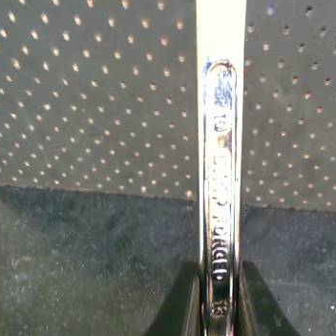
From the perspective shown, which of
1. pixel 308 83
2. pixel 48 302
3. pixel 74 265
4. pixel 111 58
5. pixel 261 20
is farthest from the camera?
pixel 74 265

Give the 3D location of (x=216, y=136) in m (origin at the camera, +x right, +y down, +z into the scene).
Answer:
(0.012, -0.008, 0.075)

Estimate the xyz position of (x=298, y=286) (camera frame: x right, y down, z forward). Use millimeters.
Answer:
(125, 114, 282)

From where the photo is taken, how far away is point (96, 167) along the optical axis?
35.7cm

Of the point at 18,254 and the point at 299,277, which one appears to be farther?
the point at 18,254

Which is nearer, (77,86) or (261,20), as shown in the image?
(261,20)

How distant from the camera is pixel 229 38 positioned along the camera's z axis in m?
0.067

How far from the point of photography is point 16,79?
29.7 cm

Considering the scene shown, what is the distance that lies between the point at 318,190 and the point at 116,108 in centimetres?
22.3

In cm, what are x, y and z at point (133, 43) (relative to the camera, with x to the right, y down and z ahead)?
(-2.5, -9.8, 24.8)

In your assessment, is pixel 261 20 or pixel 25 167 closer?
pixel 261 20

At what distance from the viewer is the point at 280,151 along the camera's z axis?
289 millimetres

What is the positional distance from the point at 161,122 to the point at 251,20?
12.1cm

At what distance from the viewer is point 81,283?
31.4 centimetres

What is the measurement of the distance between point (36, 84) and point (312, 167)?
0.893ft

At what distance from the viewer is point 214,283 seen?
0.280 feet

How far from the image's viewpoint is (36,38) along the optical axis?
265mm

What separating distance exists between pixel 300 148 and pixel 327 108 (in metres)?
0.047

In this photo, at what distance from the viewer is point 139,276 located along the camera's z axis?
12.23 inches

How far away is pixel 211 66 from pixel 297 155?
248mm

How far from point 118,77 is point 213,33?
21.6cm

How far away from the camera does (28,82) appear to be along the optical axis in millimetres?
297

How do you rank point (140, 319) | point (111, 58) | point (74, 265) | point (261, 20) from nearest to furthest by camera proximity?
point (261, 20), point (111, 58), point (140, 319), point (74, 265)
